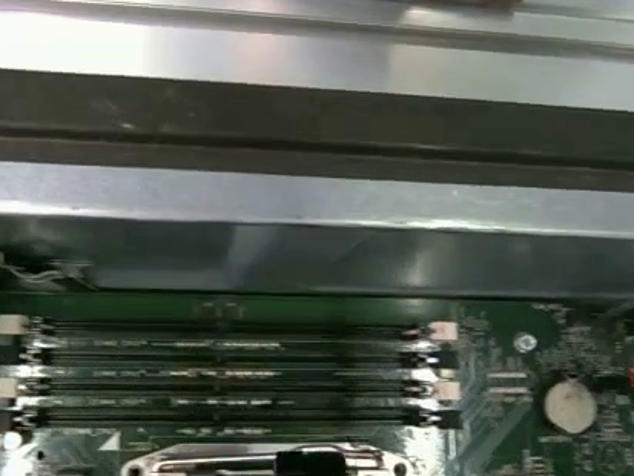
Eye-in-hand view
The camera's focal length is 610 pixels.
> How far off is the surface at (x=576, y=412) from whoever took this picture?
235 millimetres.
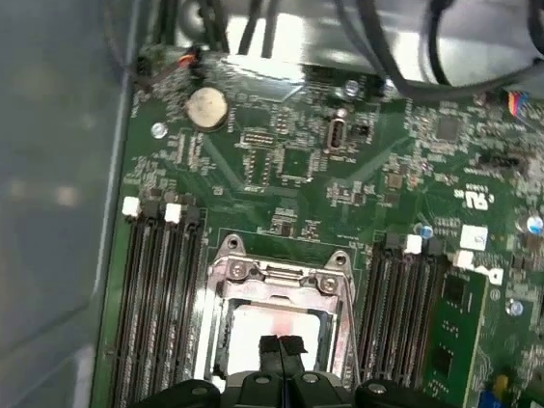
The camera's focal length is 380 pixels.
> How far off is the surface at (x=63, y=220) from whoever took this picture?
150 millimetres.
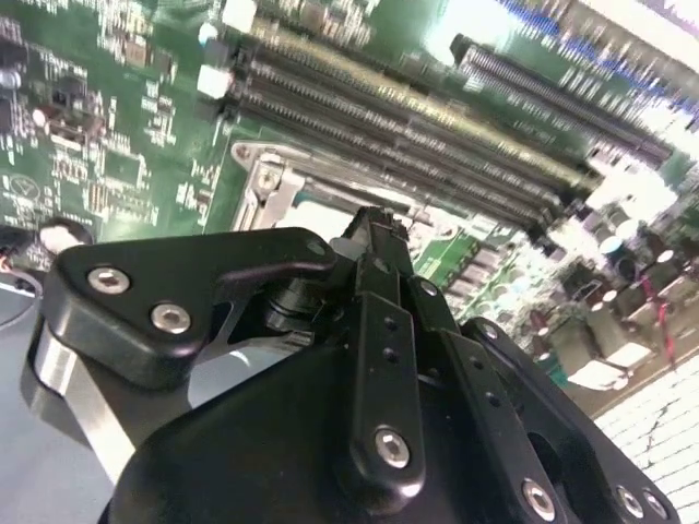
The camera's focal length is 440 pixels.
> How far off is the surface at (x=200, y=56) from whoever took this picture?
151 millimetres.
